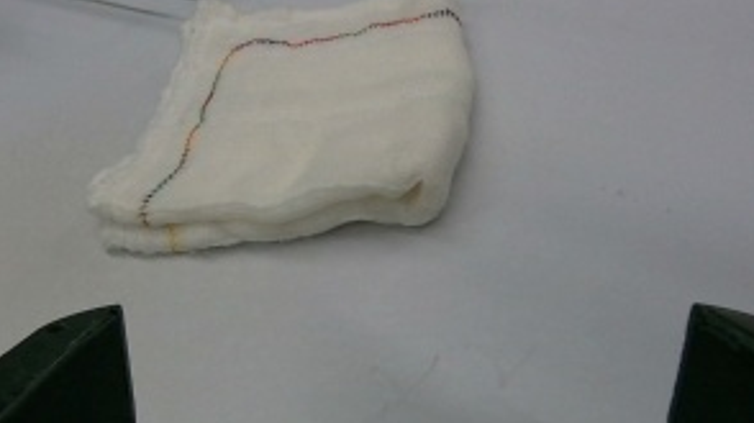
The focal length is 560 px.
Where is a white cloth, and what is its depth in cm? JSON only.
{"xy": [306, 137], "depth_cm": 20.1}
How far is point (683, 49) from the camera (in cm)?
20.7
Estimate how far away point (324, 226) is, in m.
0.187
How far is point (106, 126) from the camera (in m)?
0.273
